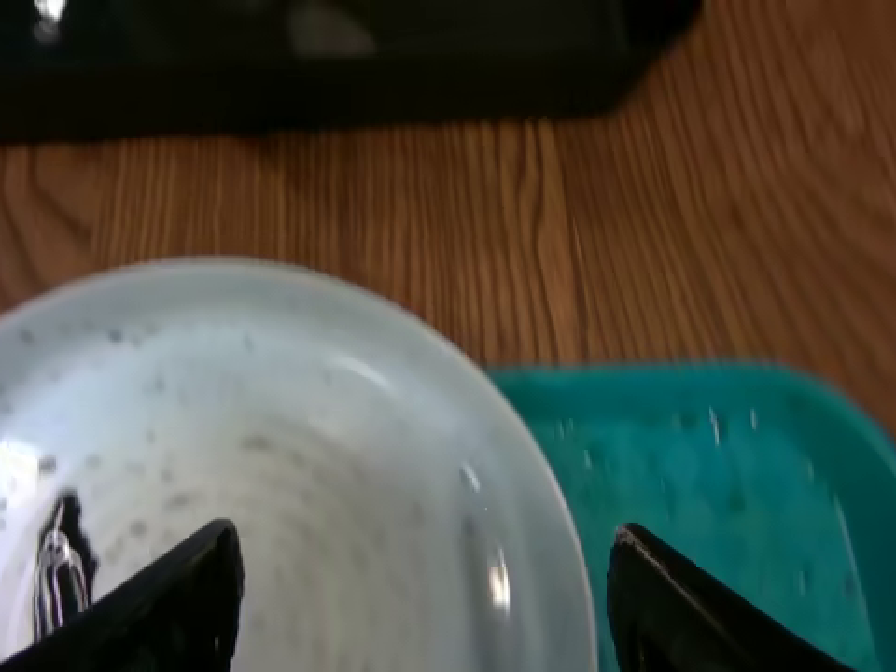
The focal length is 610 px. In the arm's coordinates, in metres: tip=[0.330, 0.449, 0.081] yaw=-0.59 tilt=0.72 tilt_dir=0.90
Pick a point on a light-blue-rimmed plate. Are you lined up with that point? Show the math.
Light-blue-rimmed plate: pixel (204, 465)
Spot straight below the gripper: (402, 537)
Error right in the picture ≈ -0.056 m
Error up in the picture ≈ 0.019 m
Picture right, in the arm's axes = (cos(yaw), sin(yaw)) = (cos(-0.59), sin(-0.59)) = (0.831, -0.556)
Picture up, in the arm's axes = (-sin(yaw), cos(yaw)) = (0.556, 0.831)
Move = error right × picture right + error up × picture up = -0.056 × (0.831, -0.556) + 0.019 × (0.556, 0.831) = (-0.036, 0.047) m
Goal = tip + move = (0.330, 0.449) + (-0.036, 0.047) = (0.294, 0.496) m
Length of the move = √((-0.036)² + 0.047²) = 0.059 m
Lined up (within 0.02 m)? 0.059 ≥ 0.02, so no
